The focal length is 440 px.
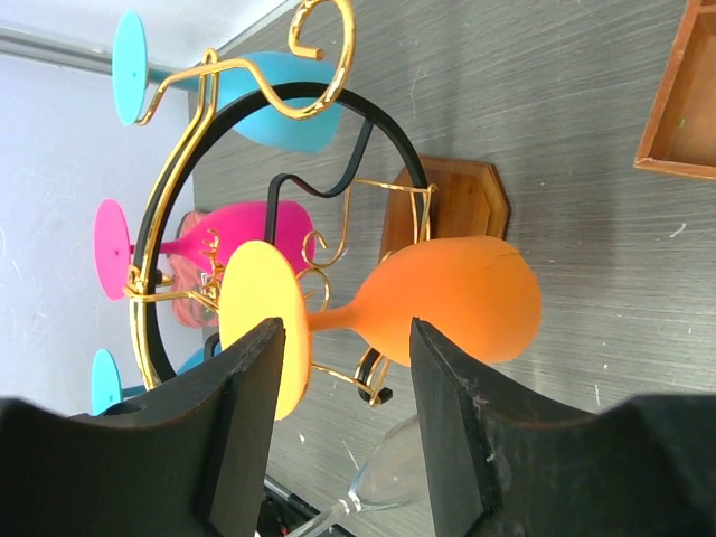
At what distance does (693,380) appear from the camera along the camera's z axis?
297 mm

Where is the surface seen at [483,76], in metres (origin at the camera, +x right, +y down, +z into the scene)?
(0.117, -0.175, 0.388)

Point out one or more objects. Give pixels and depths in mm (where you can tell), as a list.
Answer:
- wooden tray (682, 101): 278 mm
- orange glass (448, 295)
- pink glass (252, 235)

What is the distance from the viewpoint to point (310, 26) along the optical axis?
1.813 feet

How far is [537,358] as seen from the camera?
37.7cm

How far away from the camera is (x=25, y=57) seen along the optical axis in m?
0.70

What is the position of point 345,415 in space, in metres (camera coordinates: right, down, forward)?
(-0.009, 0.185, 0.572)

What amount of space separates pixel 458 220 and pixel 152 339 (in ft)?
0.90

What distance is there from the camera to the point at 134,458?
0.166ft

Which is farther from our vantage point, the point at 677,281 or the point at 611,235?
the point at 611,235

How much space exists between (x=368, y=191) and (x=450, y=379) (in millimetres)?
429

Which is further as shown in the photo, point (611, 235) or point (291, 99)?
point (611, 235)

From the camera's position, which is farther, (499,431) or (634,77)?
(634,77)

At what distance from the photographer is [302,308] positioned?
16.0 cm

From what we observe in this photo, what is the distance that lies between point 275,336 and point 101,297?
0.80m

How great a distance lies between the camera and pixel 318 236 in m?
0.39

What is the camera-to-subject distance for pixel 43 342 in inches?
29.35

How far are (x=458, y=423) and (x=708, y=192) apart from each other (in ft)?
0.99
